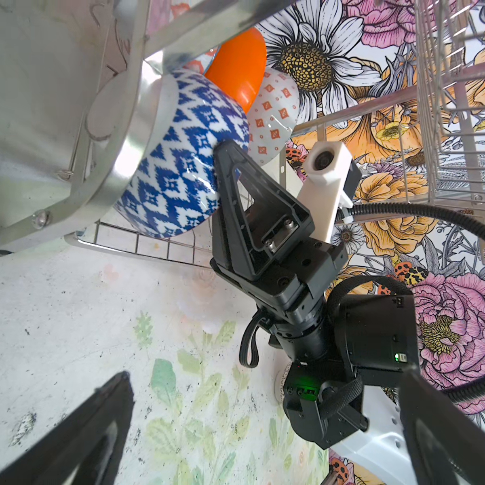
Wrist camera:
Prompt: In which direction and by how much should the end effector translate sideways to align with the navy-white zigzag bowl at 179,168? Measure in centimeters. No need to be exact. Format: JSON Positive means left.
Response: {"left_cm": 5}

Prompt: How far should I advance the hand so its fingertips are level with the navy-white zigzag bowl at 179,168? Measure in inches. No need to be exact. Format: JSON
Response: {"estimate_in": 4}

